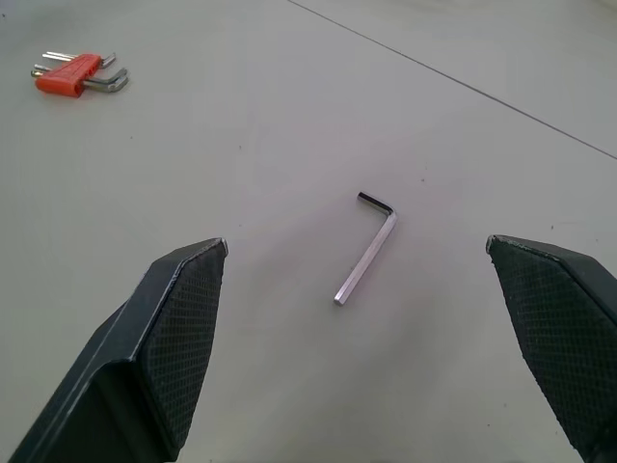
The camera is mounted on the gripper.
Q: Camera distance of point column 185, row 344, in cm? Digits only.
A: 7.2
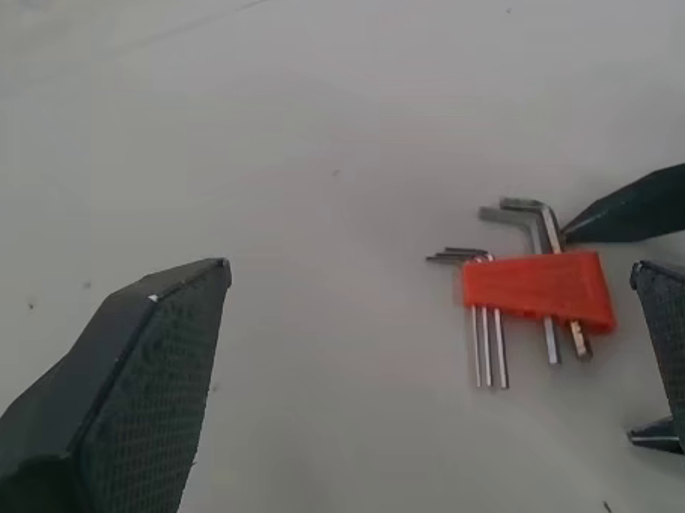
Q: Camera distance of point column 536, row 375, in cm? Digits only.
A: 17.7
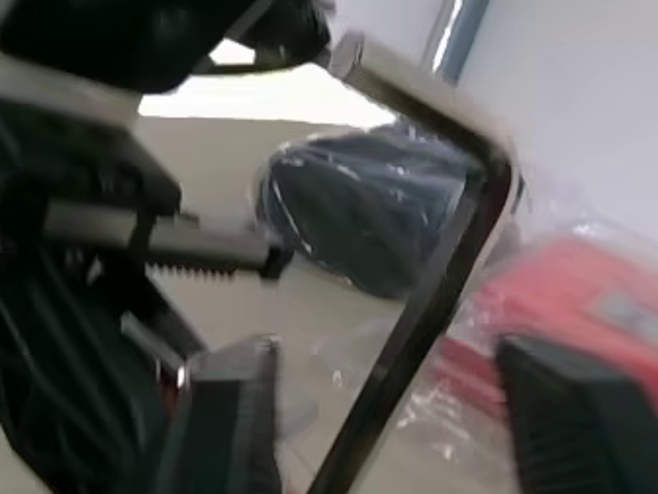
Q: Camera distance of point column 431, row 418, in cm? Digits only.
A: 43.9
